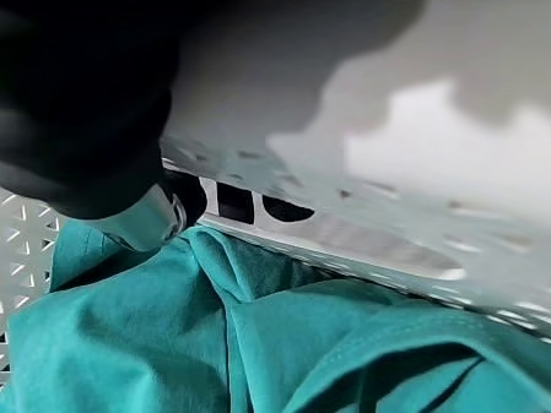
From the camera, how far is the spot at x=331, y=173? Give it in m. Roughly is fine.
0.06
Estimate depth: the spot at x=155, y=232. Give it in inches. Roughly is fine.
4
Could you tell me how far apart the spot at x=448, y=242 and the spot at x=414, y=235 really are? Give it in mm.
6
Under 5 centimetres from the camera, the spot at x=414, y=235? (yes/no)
No
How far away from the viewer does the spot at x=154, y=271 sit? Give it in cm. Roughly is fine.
15
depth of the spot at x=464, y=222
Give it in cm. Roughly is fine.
6
